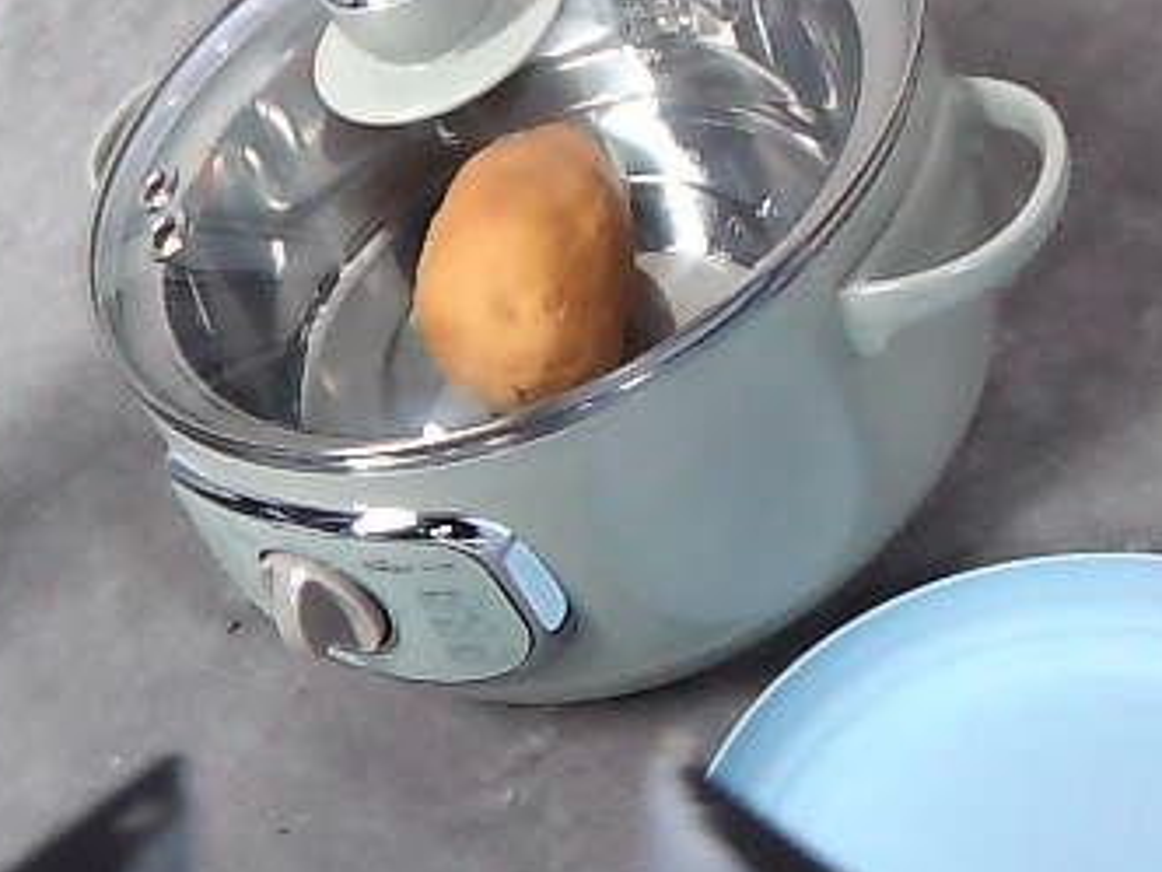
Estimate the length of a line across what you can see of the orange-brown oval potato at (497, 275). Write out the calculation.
Actual size ≈ 6.7 cm
Edges: (413, 304), (632, 231)
Size in pixels = √((632 - 413)² + (304 - 231)²) = 231 px
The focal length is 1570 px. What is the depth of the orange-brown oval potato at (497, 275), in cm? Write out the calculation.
Distance from the camera = focal length × actual size / size in pixels = 1570 × 6.7 / 231 = 45.5 cm
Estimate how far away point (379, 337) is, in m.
0.53
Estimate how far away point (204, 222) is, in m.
0.48
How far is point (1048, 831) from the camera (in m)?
0.39
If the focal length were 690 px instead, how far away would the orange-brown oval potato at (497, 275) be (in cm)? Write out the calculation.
Distance from the camera = focal length × actual size / size in pixels = 690 × 6.7 / 231 = 20.0 cm
